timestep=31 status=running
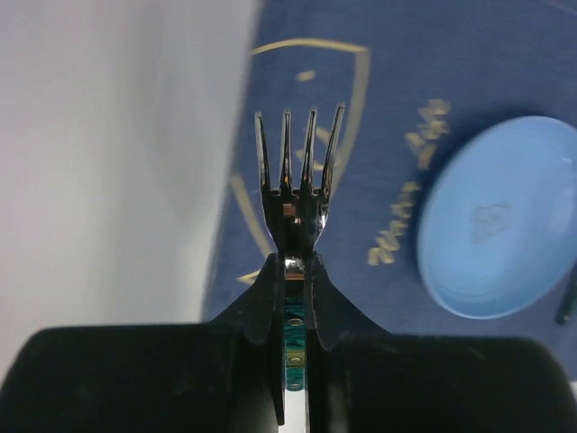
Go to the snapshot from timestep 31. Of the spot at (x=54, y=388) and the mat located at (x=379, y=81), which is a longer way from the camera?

the mat located at (x=379, y=81)

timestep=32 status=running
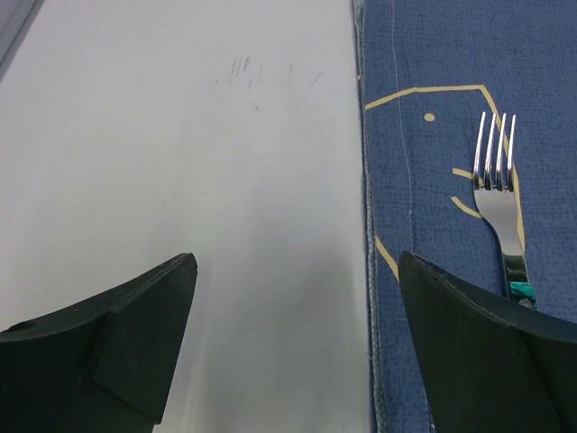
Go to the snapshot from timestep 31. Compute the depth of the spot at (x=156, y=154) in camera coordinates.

24.7 centimetres

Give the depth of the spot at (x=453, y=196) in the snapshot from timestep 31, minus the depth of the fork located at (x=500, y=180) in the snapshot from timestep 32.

10.2 centimetres

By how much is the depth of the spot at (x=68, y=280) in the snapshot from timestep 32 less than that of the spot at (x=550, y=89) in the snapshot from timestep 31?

11.7 centimetres

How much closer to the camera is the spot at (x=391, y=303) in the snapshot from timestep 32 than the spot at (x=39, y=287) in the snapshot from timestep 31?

8.3 centimetres

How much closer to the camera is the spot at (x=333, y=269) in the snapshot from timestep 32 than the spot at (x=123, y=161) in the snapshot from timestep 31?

5.6 centimetres

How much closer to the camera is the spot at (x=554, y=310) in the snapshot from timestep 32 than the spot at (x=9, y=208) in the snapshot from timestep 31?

6.1 centimetres

